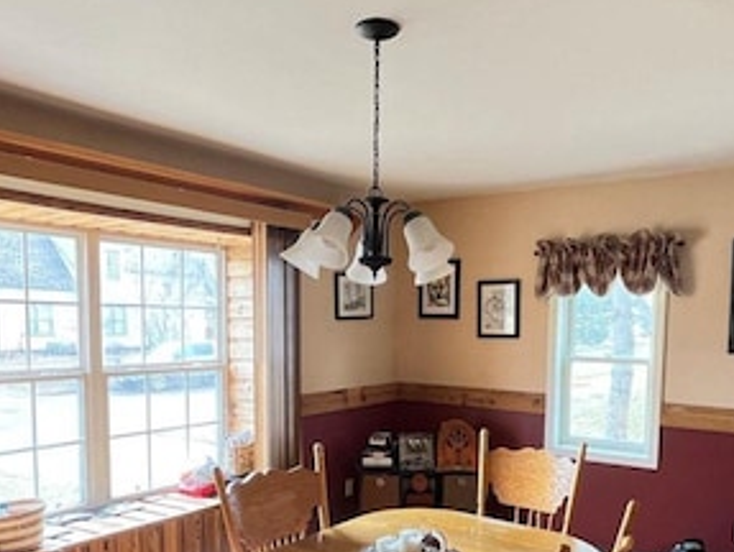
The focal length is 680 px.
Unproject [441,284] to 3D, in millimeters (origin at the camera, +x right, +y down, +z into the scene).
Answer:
(515, 94, 4583)

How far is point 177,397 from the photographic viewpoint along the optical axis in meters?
3.61

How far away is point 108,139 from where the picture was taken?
309 cm

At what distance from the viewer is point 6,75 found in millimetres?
2524

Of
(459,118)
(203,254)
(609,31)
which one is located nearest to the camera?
(609,31)

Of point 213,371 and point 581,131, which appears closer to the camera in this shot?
point 581,131

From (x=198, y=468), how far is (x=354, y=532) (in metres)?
1.43

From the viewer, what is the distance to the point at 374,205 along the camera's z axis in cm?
212

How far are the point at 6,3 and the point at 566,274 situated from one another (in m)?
3.01

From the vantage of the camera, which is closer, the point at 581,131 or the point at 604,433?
the point at 581,131

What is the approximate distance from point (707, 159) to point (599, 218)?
689mm

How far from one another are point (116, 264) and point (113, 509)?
46.3 inches

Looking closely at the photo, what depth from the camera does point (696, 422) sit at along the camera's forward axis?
139 inches

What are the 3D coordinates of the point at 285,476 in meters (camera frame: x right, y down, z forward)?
(-0.30, 0.77, 2.49)

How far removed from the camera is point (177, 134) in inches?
128

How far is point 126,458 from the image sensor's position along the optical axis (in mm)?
3351

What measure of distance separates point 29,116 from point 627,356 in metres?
3.22

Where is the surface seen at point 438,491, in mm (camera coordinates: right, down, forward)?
(469, 1406, 4172)

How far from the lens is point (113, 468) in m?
3.28

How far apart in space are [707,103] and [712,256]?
1.25 meters

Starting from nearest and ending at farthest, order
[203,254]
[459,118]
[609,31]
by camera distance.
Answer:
[609,31] → [459,118] → [203,254]

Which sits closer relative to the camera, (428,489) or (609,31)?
(609,31)

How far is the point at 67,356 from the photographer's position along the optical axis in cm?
315
